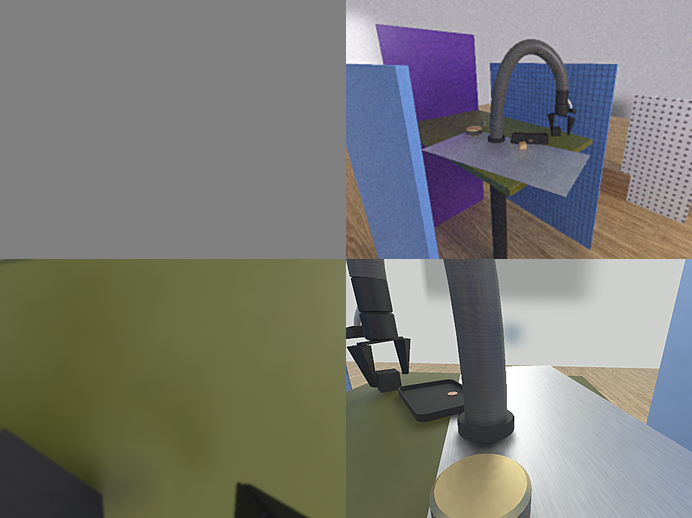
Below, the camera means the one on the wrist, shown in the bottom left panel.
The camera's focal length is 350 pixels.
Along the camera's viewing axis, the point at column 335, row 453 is 14.6 centimetres out.
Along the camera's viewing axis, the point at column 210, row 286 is 12.0 centimetres out.
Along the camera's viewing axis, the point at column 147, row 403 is 12.4 centimetres out.
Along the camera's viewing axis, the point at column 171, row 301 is 11.8 centimetres out.
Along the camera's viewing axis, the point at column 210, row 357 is 12.6 centimetres out.
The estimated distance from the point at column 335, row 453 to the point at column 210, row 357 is 6.1 centimetres.
